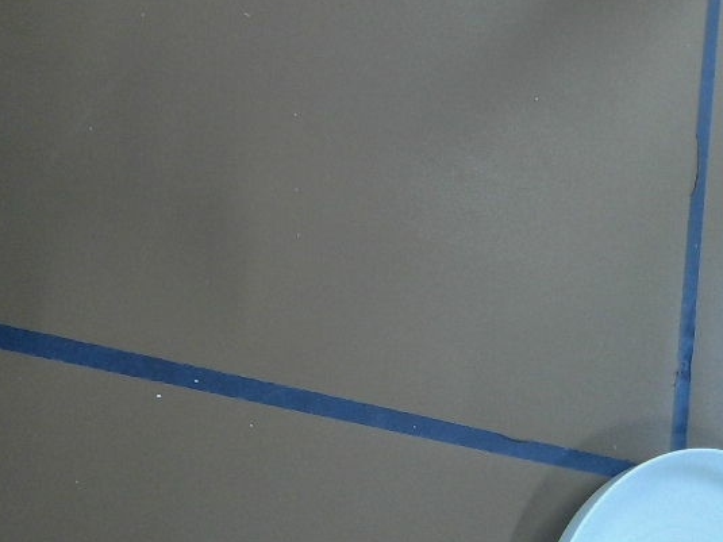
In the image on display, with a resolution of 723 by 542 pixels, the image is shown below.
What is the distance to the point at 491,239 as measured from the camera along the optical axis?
12.75 inches

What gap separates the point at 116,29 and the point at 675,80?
309 mm

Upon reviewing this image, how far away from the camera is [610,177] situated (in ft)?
1.154

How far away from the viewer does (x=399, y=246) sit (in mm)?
308

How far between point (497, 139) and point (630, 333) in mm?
125

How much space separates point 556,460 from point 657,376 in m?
0.076

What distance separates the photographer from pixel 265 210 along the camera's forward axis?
291mm

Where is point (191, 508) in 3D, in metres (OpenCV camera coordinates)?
(-0.072, 0.100, 0.261)

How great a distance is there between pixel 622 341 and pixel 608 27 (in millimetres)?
179

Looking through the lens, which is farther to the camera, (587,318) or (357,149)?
(587,318)

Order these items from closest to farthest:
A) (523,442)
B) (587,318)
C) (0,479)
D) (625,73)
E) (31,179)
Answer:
(0,479)
(31,179)
(523,442)
(587,318)
(625,73)

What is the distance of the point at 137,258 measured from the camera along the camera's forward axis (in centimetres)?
27.0

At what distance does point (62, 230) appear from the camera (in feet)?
0.863

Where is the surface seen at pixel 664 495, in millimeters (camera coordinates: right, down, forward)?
(152, 113, 321)

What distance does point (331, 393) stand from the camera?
0.287 meters

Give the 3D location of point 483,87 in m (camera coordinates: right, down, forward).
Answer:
(0.064, -0.097, 0.336)

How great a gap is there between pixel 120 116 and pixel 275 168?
72mm

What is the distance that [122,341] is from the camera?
0.864 ft

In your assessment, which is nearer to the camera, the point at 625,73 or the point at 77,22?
the point at 77,22

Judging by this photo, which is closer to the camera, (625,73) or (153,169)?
(153,169)

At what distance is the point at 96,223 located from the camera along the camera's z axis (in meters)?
0.268

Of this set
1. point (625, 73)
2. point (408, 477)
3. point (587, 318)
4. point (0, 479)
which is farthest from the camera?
point (625, 73)

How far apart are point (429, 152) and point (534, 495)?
177mm
